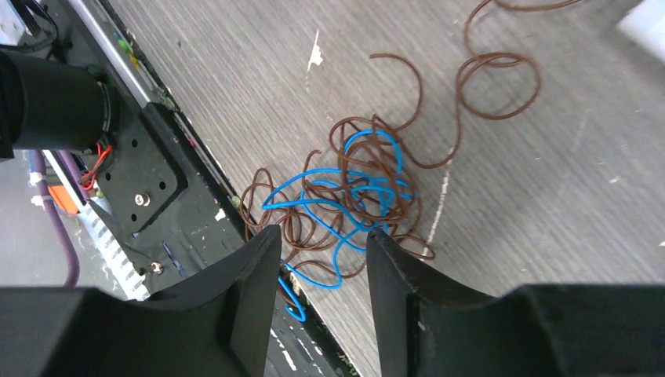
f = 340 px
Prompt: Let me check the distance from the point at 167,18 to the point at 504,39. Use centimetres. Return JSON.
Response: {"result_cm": 22.1}

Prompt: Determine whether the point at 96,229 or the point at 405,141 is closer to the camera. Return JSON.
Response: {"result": "point at 405,141"}

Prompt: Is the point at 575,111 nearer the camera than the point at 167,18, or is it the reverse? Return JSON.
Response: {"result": "point at 575,111"}

